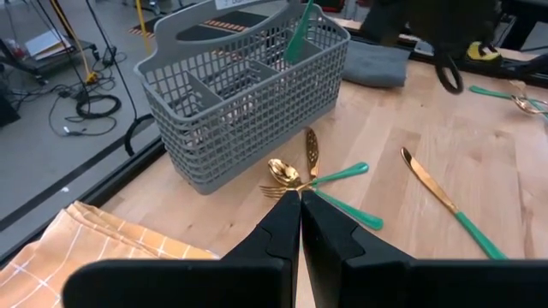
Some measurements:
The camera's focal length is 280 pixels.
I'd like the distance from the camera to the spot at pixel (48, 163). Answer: Approx. 161.9 centimetres.
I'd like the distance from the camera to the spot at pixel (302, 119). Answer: Approx. 45.9 centimetres.
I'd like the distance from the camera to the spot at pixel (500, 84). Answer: Approx. 58.1 centimetres.
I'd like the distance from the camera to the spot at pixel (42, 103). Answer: Approx. 204.0 centimetres.
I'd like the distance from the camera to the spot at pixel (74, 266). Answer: Approx. 29.0 centimetres.
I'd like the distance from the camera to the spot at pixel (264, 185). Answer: Approx. 39.6 centimetres.
